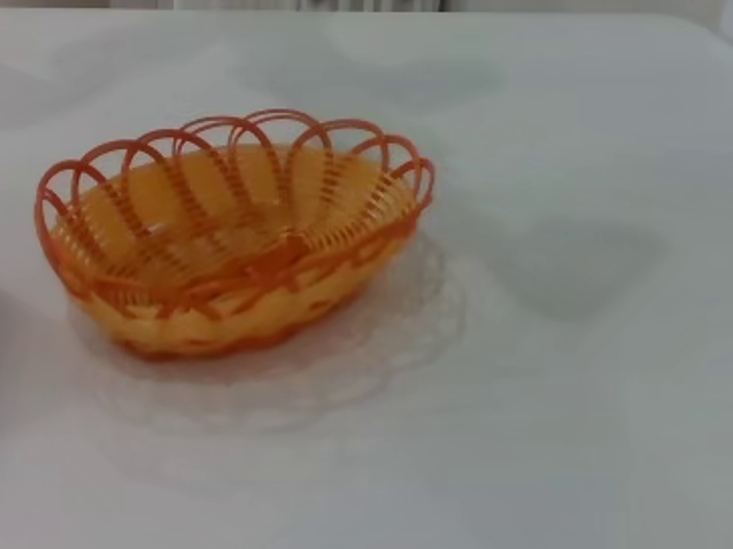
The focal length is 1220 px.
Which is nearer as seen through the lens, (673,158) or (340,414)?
(340,414)

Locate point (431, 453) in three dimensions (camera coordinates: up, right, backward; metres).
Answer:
(-0.059, 0.021, -0.409)

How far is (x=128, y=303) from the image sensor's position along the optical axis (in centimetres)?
41.4

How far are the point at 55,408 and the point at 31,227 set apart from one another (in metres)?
0.14

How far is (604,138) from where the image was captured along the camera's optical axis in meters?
0.68

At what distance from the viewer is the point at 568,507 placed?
0.39 metres

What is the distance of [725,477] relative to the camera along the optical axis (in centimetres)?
41.3

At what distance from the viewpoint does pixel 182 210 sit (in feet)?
1.71

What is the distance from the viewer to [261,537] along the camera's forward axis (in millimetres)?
365

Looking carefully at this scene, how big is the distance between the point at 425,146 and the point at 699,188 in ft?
0.46

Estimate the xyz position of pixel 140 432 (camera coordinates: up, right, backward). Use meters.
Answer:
(-0.052, -0.075, -0.405)

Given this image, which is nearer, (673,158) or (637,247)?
(637,247)

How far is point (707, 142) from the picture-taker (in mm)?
684

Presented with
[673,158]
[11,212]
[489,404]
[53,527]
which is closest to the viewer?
[53,527]

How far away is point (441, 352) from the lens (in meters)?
0.47

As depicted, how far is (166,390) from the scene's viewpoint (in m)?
0.43

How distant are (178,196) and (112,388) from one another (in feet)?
0.39

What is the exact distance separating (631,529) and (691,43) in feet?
1.78

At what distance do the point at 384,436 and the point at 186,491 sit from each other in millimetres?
71

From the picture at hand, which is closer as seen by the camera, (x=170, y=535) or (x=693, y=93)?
(x=170, y=535)

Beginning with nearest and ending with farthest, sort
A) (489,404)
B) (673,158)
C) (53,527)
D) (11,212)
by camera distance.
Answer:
(53,527) → (489,404) → (11,212) → (673,158)

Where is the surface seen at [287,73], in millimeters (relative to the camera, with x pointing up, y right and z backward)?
(121, -47, -728)

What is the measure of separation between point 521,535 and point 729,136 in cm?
38.7
